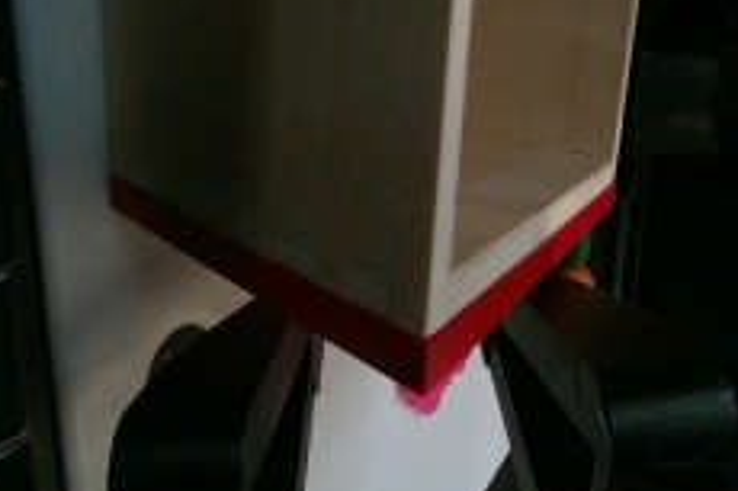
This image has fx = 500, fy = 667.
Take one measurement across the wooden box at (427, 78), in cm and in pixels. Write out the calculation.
Real size ≈ 12.9 cm
Edge pixels: (110, 78), (624, 78)
Apparent size = 624 − 110 = 514 px
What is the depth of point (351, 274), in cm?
7.6
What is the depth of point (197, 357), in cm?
8.7
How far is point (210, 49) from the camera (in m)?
0.090
